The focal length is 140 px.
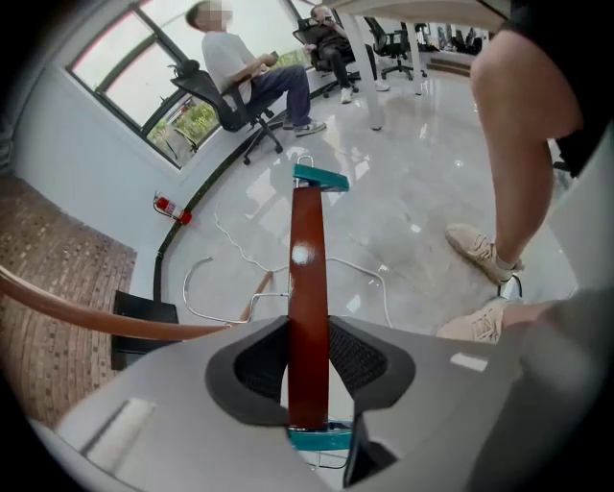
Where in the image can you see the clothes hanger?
(307, 289)

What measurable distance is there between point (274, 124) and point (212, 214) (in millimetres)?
983

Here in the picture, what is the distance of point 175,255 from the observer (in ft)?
4.034

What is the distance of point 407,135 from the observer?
0.611 m

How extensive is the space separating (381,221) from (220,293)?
0.848 m

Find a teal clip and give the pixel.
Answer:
(320,178)

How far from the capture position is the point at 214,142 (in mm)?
1213

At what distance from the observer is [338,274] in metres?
0.494

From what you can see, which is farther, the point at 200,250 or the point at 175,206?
the point at 175,206

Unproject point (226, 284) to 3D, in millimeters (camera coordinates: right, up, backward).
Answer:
(-422, -211, -702)

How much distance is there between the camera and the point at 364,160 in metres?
0.655

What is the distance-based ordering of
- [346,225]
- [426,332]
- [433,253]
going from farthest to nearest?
[346,225] → [433,253] → [426,332]

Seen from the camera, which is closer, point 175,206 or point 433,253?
point 433,253

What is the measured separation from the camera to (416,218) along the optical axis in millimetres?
447

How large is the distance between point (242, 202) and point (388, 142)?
39.26 inches

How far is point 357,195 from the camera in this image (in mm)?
589

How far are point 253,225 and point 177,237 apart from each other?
1.333 metres

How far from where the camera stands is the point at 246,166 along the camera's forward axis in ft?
4.001

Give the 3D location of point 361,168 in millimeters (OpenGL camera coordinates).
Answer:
(272, 379, -642)
